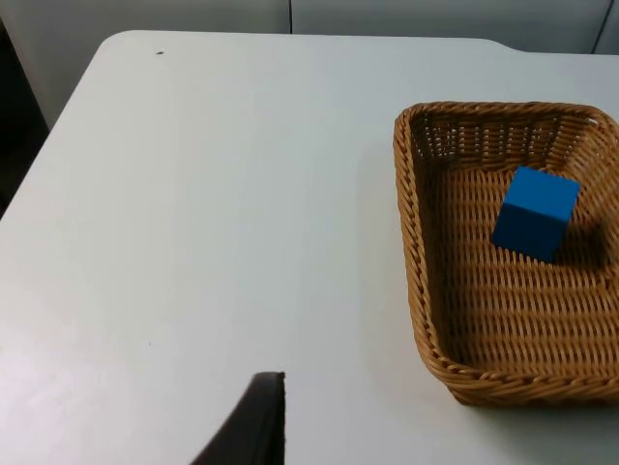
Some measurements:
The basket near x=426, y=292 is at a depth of 41.6 cm.
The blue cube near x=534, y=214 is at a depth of 46.8 cm.
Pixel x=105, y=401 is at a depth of 43.2 cm.
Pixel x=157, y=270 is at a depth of 51.3 cm.
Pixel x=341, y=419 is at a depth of 42.1 cm.
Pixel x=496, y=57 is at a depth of 73.0 cm.
